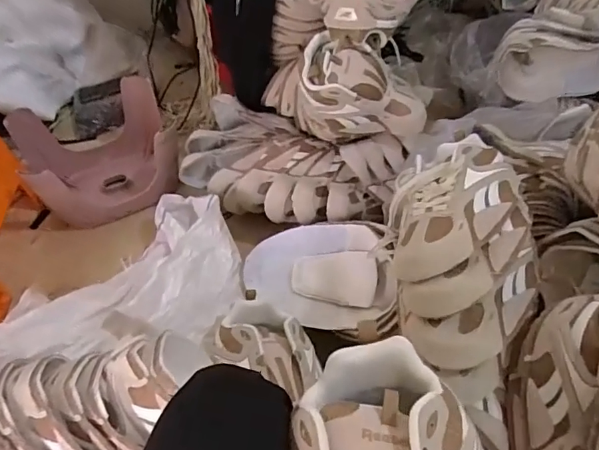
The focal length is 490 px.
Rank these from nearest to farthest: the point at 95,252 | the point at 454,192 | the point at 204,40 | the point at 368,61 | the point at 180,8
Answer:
1. the point at 454,192
2. the point at 368,61
3. the point at 95,252
4. the point at 204,40
5. the point at 180,8

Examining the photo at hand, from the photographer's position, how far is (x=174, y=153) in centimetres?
101.1

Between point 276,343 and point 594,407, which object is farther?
point 276,343

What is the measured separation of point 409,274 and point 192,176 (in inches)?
21.26

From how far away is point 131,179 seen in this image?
3.634ft

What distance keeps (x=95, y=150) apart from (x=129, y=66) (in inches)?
12.37

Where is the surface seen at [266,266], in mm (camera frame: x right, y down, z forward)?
(-55, 70, 827)

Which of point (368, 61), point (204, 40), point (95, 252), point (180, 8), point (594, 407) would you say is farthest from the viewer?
point (180, 8)

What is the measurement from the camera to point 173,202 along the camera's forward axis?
0.947m

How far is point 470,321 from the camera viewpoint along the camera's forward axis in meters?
0.579

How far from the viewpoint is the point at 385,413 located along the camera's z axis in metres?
0.343

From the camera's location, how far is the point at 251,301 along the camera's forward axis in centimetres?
73.9

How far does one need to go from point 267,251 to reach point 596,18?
733 millimetres

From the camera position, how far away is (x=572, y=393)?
0.549 meters

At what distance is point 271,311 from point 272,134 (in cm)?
38.1

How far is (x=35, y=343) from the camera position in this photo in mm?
705

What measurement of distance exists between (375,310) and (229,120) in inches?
19.36

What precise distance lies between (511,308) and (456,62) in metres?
0.881

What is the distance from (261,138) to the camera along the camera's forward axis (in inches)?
38.09

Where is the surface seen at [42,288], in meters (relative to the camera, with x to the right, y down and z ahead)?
(-0.477, 0.118, 0.912)

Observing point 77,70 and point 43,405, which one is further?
point 77,70

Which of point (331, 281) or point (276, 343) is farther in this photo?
point (331, 281)

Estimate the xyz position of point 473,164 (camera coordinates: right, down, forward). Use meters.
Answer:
(0.229, -0.080, 0.648)
